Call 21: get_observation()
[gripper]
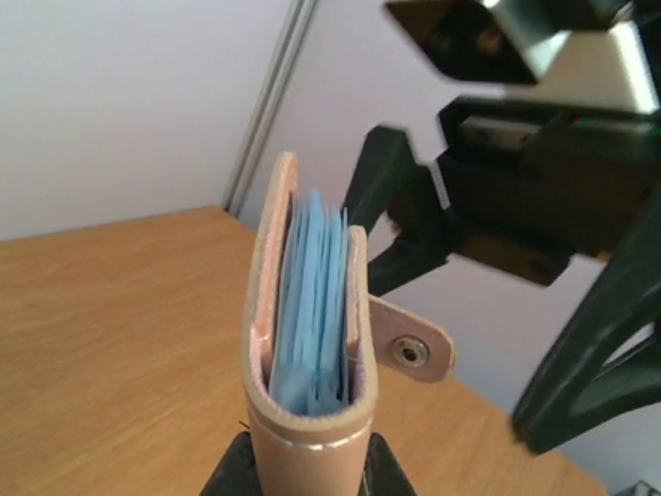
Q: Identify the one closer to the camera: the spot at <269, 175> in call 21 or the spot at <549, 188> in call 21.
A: the spot at <549, 188> in call 21
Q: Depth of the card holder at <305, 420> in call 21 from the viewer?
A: approximately 6.3 cm
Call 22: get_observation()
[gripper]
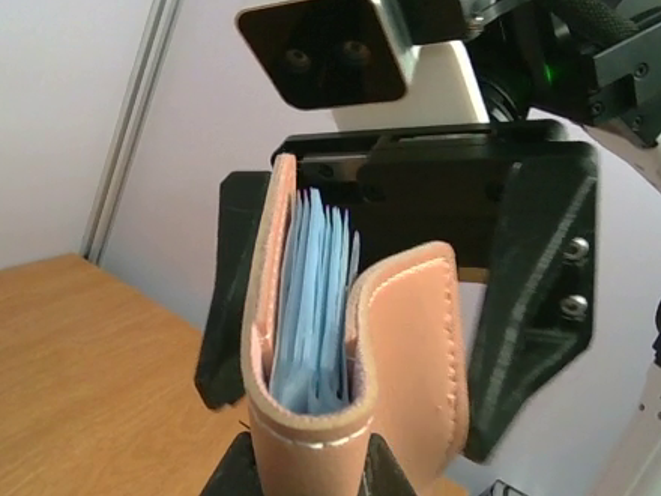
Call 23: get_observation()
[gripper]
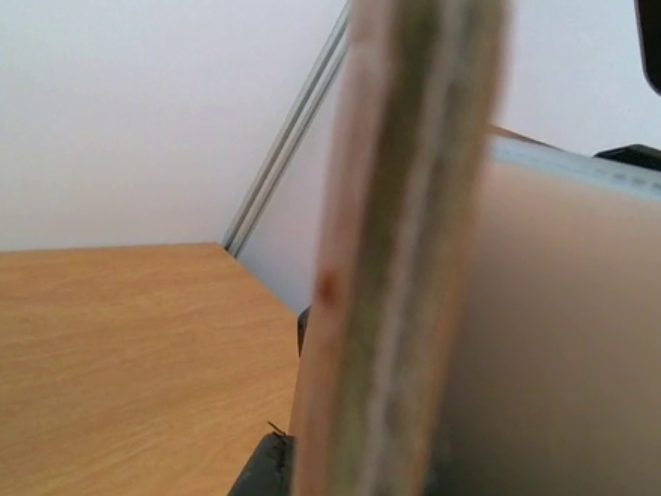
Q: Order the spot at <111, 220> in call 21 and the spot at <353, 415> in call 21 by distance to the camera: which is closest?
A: the spot at <353, 415> in call 21
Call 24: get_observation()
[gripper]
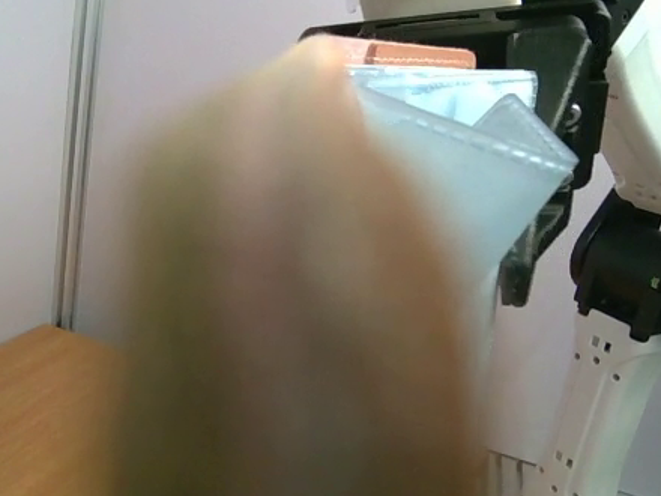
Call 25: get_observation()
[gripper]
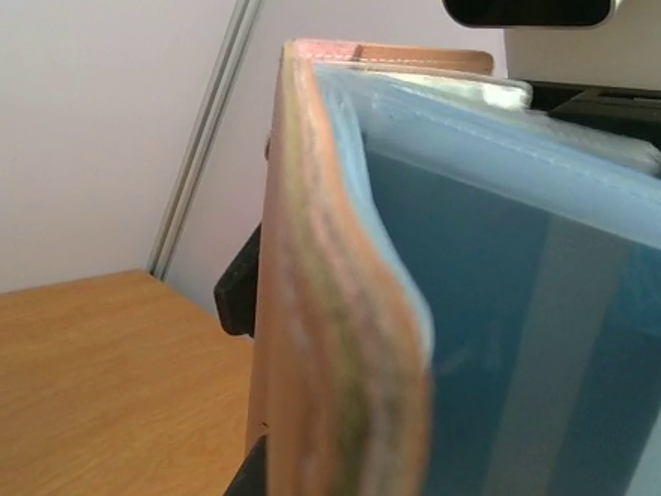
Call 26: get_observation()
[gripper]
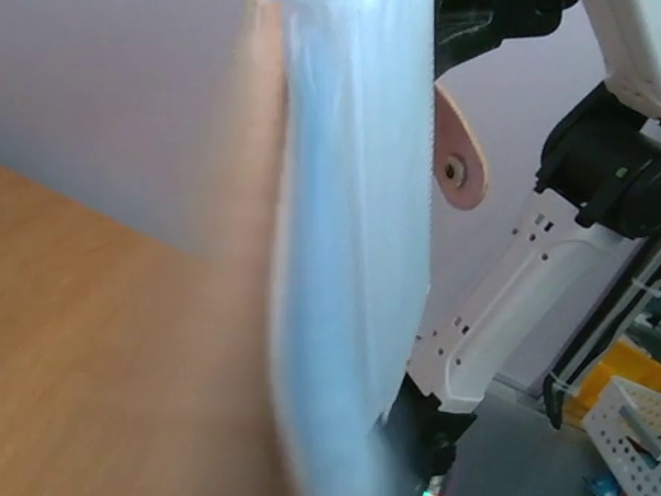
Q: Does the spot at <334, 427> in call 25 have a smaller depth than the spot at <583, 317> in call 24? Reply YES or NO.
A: YES
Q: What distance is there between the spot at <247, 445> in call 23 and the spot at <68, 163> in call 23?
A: approximately 38.1 cm
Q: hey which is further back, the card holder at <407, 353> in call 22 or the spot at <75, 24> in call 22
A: the spot at <75, 24> in call 22
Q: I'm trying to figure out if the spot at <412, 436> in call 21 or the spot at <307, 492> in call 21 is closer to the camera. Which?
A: the spot at <307, 492> in call 21
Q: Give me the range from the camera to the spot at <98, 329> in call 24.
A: approximately 98.4 cm
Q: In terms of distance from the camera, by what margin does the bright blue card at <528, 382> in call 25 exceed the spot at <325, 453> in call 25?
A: approximately 2.5 cm
